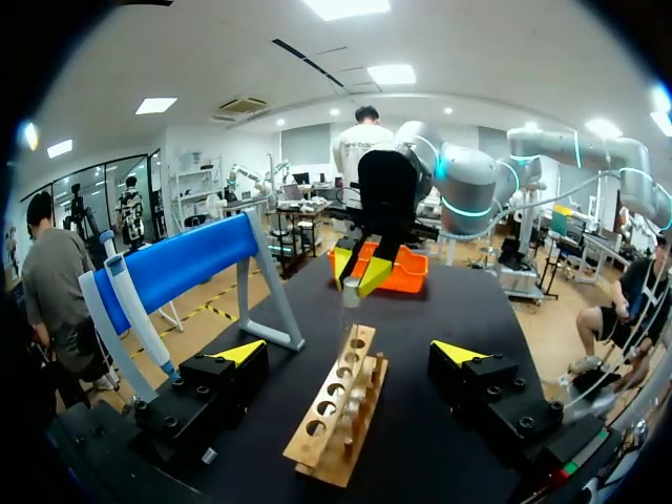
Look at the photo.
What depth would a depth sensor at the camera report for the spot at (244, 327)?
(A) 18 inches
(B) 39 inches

(A)

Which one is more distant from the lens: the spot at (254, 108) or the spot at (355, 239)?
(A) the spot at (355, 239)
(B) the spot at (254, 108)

(B)

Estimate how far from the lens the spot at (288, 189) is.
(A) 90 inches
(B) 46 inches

(A)

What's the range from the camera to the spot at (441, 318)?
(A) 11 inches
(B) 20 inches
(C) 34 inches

(B)

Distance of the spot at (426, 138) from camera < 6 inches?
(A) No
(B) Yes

(A)

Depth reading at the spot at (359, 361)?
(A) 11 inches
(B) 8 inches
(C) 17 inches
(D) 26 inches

(A)

